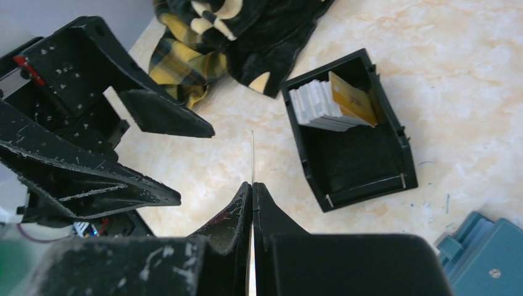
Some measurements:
Query: Would the black open-topped box at pixel <356, 160> go between two walls 20 centimetres apart?
Result: Yes
Query: What's the end-to-end length of the black open-topped box at pixel <356, 160>? Round it. Tell me briefly.
Result: Around 18 centimetres, longest side.
